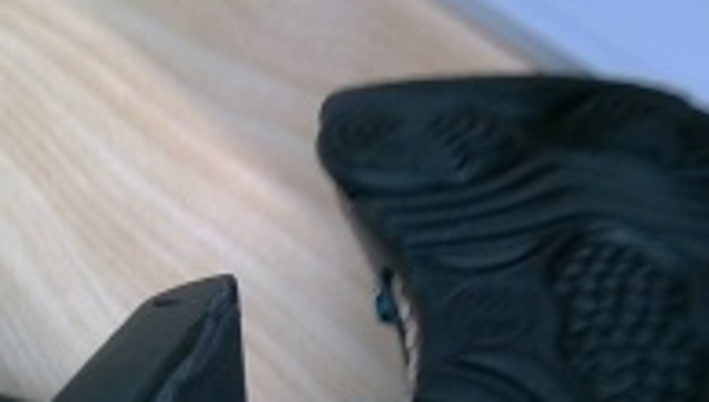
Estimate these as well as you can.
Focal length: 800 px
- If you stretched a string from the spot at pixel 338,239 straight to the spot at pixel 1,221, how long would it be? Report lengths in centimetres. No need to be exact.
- approx 10 centimetres
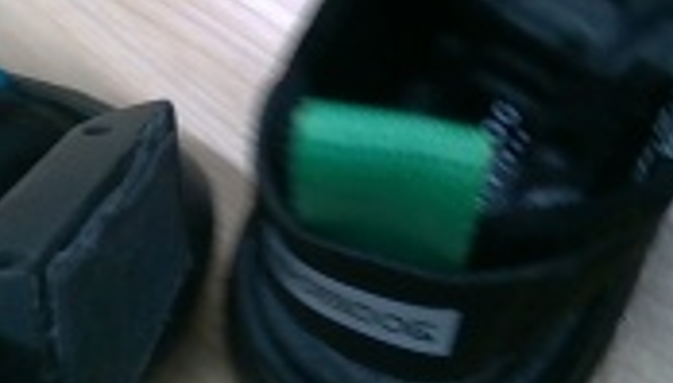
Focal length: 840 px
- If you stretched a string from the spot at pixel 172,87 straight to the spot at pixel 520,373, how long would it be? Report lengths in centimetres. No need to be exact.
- approx 11 centimetres
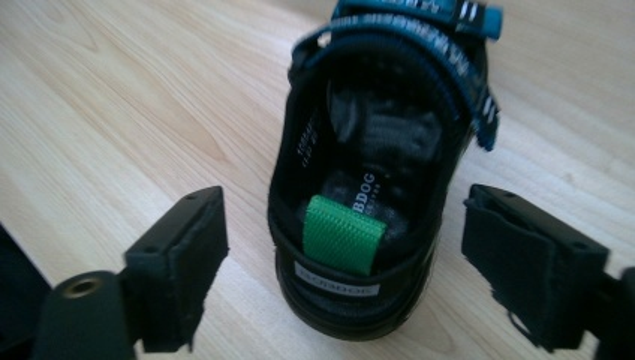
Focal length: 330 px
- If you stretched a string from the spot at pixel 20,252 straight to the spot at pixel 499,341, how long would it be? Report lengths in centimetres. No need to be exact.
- approx 28 centimetres
